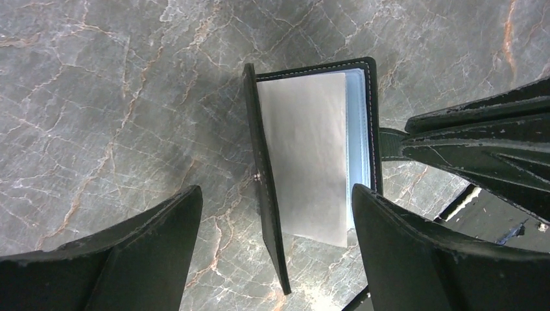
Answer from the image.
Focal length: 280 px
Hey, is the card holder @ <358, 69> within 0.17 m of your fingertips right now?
yes
